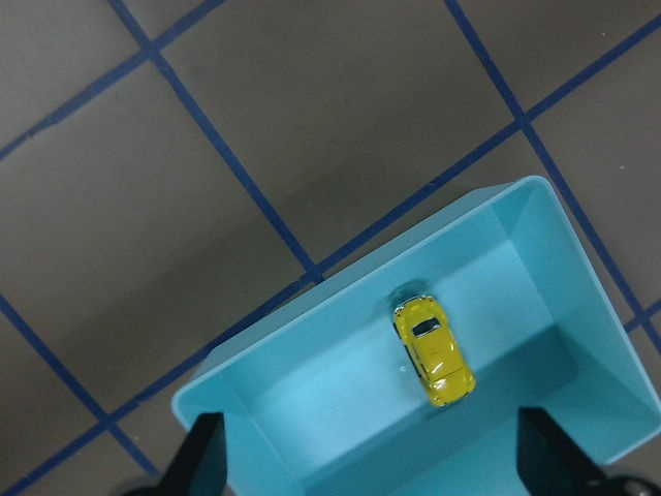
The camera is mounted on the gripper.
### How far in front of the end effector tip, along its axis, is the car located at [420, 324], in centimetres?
~26 centimeters

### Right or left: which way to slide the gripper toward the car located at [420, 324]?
right

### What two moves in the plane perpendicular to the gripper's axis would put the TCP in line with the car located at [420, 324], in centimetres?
right 7 centimeters, then down 4 centimeters

